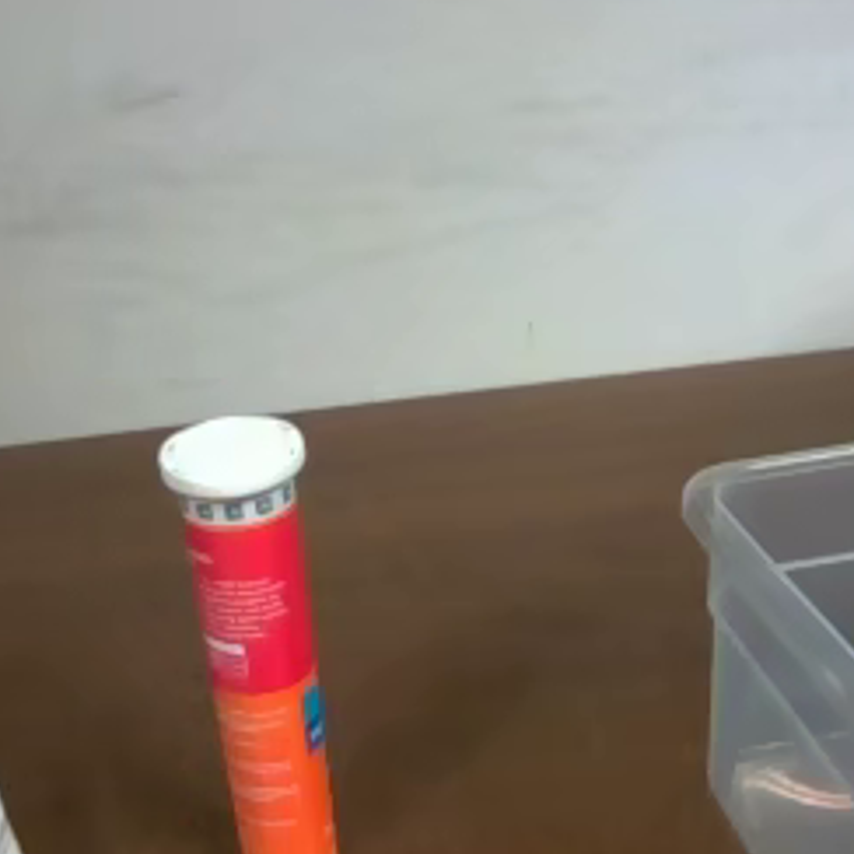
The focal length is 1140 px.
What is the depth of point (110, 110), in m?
0.558
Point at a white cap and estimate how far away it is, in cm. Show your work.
Location: (232, 456)
Opposite edges: (159, 458), (302, 458)
Apparent size = 302 - 159 = 143 px
True size ≈ 3.4 cm
Distance from the camera = focal length × true size / apparent size = 1140 × 3.4 / 143 = 27.1 cm
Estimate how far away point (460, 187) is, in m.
0.582
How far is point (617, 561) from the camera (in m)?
0.464
